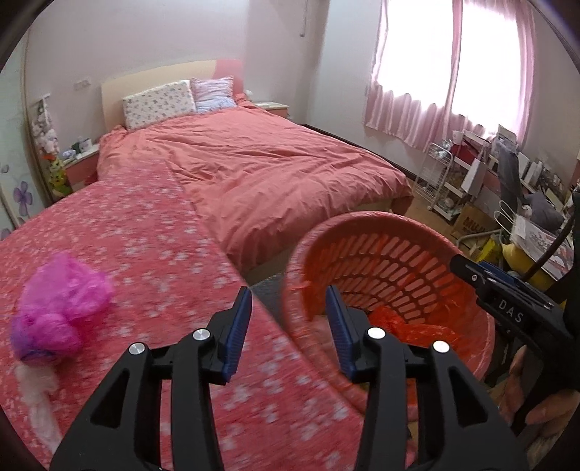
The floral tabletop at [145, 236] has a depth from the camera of 22.8 cm.
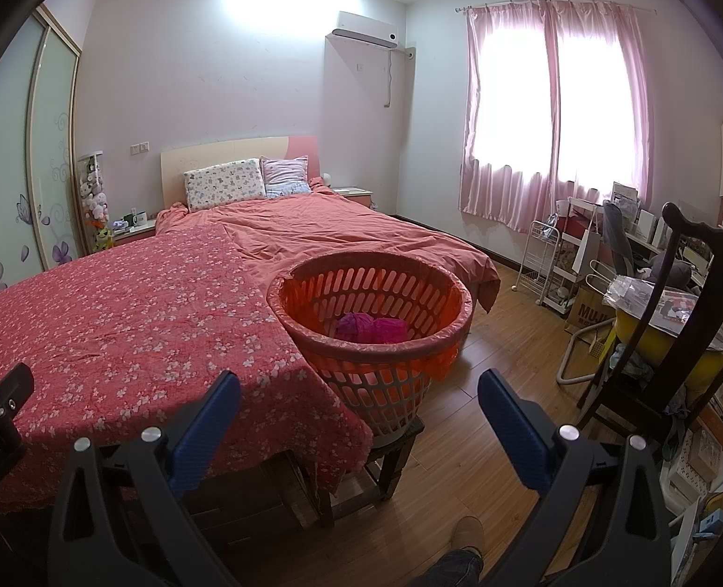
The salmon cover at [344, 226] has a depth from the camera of 157.5 cm.
